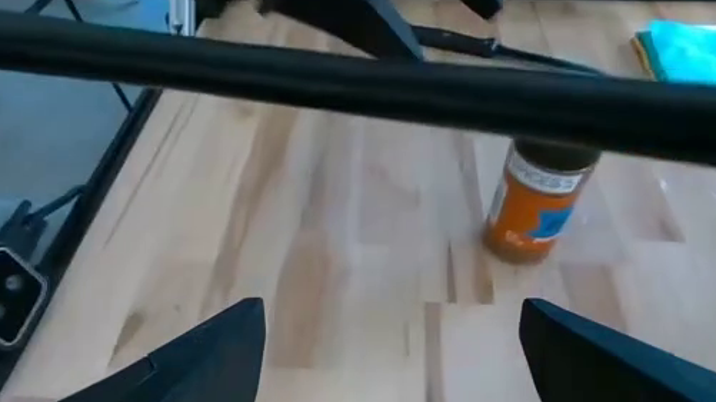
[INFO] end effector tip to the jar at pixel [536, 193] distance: 0.170 meters.
